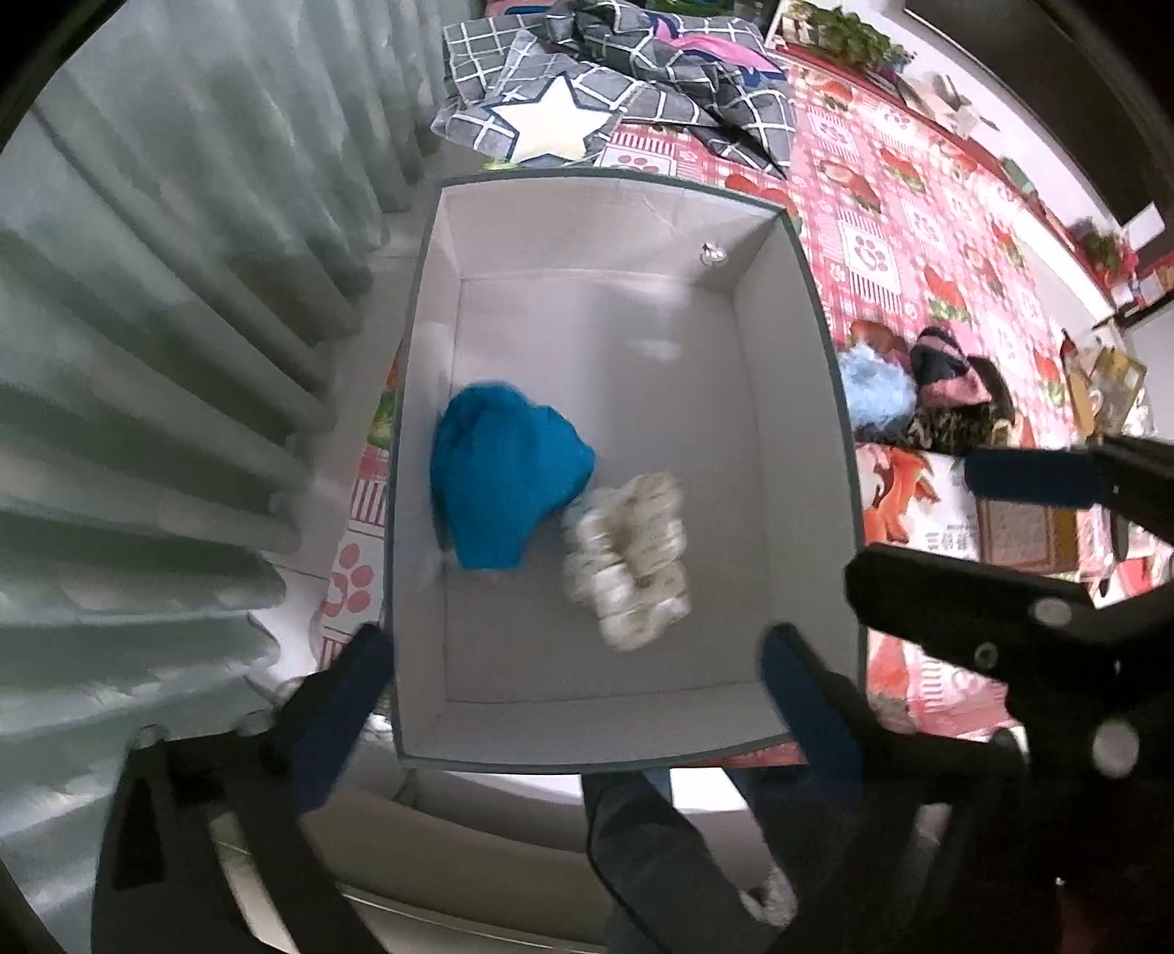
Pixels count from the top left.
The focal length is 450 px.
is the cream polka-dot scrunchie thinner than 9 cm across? yes
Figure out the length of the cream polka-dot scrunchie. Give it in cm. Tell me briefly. Looks like 8.8 cm.
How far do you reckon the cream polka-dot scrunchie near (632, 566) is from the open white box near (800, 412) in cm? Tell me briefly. approx 12.5 cm
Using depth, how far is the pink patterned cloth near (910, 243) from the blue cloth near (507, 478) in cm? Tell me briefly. Close to 51.6 cm.
